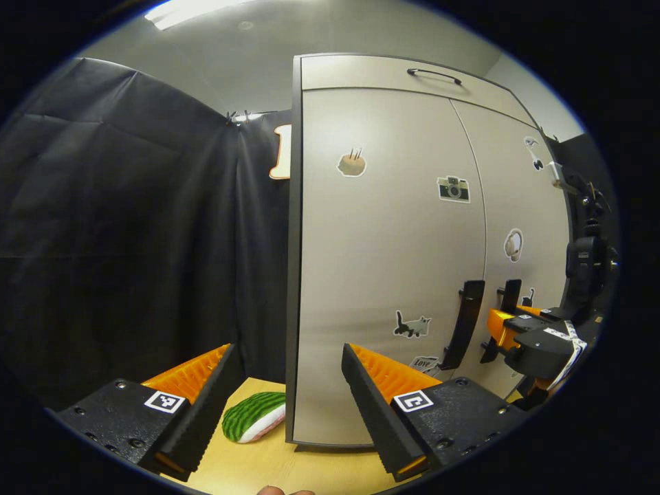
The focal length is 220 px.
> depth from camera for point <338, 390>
Roughly 27.8 centimeters from the viewpoint.
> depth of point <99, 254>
The camera is 28.3 centimeters from point <99, 254>.
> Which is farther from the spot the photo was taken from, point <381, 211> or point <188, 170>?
My answer is point <188, 170>.
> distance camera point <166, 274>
Maybe 50.8 centimeters.
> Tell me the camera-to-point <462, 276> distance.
Depth: 25.8 centimeters.
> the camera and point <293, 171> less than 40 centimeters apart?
Yes
